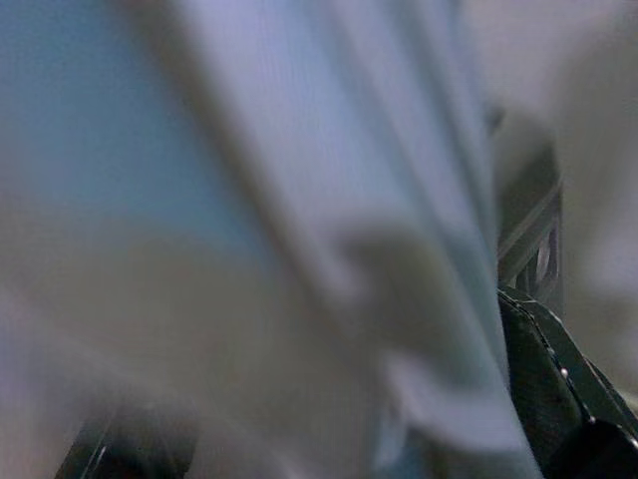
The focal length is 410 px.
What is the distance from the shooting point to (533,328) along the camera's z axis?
0.243ft

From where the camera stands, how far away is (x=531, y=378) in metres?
0.072

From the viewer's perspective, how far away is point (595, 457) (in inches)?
2.39

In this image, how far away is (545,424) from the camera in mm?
68

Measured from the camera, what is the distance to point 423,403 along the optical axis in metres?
0.075

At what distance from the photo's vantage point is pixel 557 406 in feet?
0.220

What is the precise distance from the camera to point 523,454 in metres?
0.066
